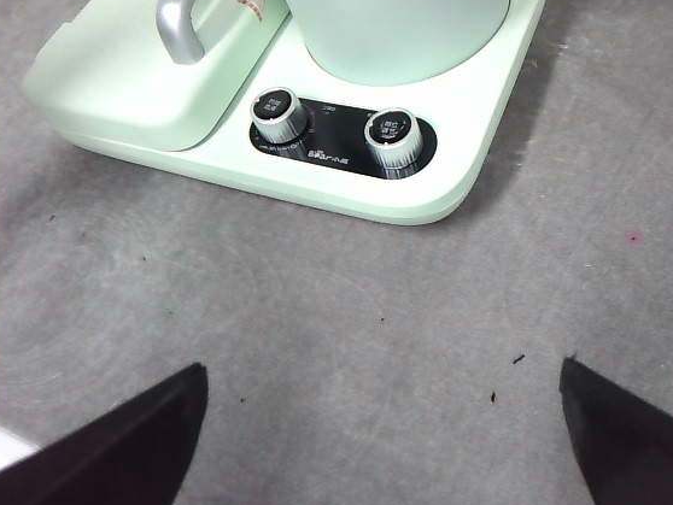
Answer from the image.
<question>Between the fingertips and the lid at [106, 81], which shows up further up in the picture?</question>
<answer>the lid at [106, 81]</answer>
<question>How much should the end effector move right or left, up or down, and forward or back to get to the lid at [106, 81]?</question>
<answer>left 19.8 cm, up 4.3 cm and forward 30.4 cm</answer>
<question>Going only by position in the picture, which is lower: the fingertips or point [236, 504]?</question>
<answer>point [236, 504]</answer>
